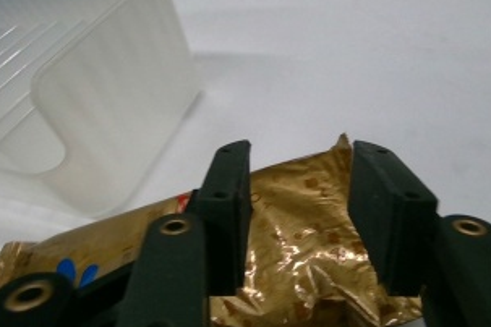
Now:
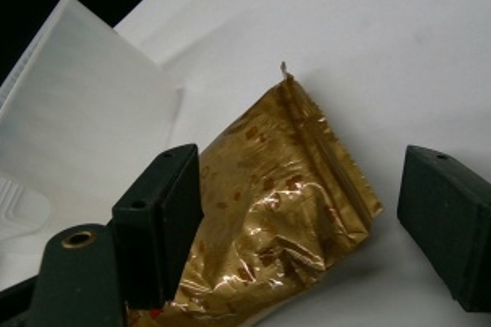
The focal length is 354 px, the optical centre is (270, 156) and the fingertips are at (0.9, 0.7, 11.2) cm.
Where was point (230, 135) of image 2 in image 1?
[285, 174]
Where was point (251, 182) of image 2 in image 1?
[314, 229]
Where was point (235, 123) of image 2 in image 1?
[289, 165]
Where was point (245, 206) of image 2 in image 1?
[308, 249]
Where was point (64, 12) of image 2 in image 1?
out of view
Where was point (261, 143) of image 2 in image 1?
[323, 197]
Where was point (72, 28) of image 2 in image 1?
out of view
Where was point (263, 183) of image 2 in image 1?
[327, 235]
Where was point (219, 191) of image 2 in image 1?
[275, 223]
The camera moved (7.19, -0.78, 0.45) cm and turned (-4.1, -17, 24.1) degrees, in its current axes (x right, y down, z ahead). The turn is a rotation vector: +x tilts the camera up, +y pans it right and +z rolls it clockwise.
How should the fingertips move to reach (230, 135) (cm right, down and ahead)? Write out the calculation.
Match in image 1: (285, 174)
Lens distortion: small
Corrected for the turn = (285, 174) rotated by (4.1, 17, -24.1) degrees = (393, 119)
Shift in x = 393 - 230 = 163 px
Pixels from centre = 393 - 270 = 123 px
Depth = (focal length * move right - pixels from centre * move ahead) / shift = (354 * 7.19 - 123 * 0.45) / 163 = (2545.26 - 55.35) / 163 = 2489.91 / 163 = 15.3 cm
Right of the camera = (x - centre x) * depth / focal length = (230 - 270) * 15.3 / 354 = -1.7 cm
Down from the camera = (y - centre y) * depth / focal length = (135 - 156) * 15.3 / 354 = -0.9 cm
From the fingertips = (right, down, depth) - fingertips = (-1.7, -0.9, 15.3) - (0.9, 0.7, 11.2) = (-2.6, -1.6, 4.1) cm
Between the fingers? no
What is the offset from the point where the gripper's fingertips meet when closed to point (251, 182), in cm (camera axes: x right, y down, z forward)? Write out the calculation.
Match in image 1: (314, 229)
Lens distortion: small
Corrected for the turn = (314, 229) rotated by (4.1, 17, -24.1) degrees = (448, 160)
Shift in x = 448 - 251 = 197 px
Pixels from centre = 448 - 270 = 178 px
Depth = (focal length * move right - pixels from centre * move ahead) / shift = (354 * 7.19 - 178 * 0.45) / 197 = (2545.26 - 80.1) / 197 = 2465.16 / 197 = 12.5 cm
Right of the camera = (x - centre x) * depth / focal length = (251 - 270) * 12.5 / 354 = -0.7 cm
Down from the camera = (y - centre y) * depth / focal length = (182 - 156) * 12.5 / 354 = 0.9 cm
From the fingertips = (right, down, depth) - fingertips = (-0.7, 0.9, 12.5) - (0.9, 0.7, 11.2) = (-1.6, 0.2, 1.3) cm
Between the fingers? maybe
